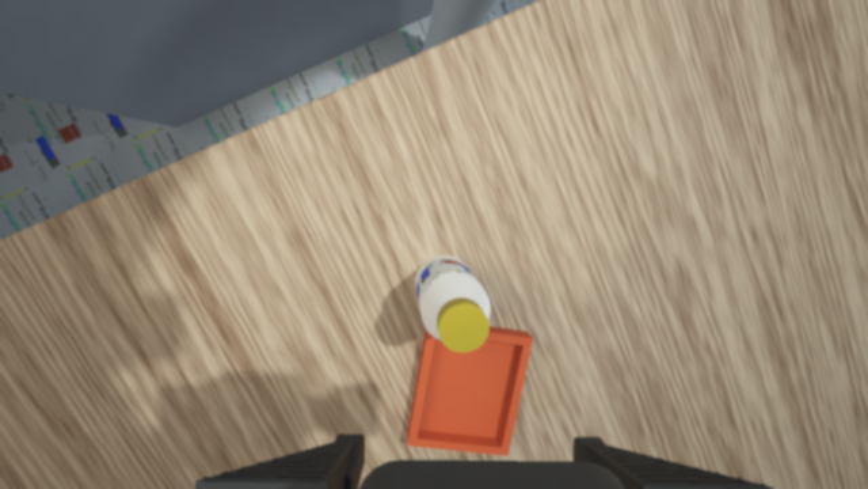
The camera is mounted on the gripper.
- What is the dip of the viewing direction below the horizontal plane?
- 79°
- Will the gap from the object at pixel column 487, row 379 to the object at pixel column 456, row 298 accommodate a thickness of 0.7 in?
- no
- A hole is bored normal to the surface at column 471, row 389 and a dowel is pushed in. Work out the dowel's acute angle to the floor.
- 90°
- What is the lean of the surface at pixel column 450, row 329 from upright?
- 90°
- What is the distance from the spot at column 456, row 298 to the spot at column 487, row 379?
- 5.7 in
